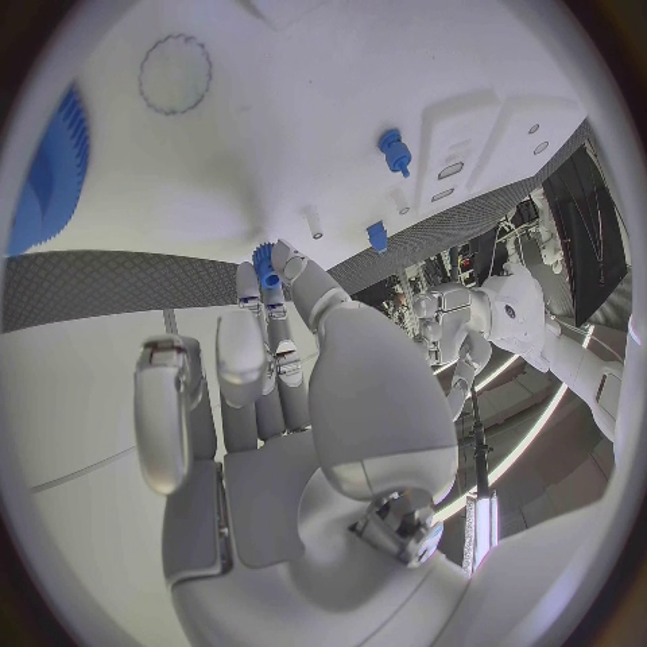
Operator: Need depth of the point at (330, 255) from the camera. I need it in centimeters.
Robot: 23.7 centimetres
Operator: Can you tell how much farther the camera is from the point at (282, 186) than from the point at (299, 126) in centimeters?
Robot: 3.3 centimetres
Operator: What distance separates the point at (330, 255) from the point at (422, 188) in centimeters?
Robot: 13.5 centimetres
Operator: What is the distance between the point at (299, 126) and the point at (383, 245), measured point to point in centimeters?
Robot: 14.7 centimetres
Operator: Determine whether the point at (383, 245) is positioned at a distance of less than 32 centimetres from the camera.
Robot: Yes
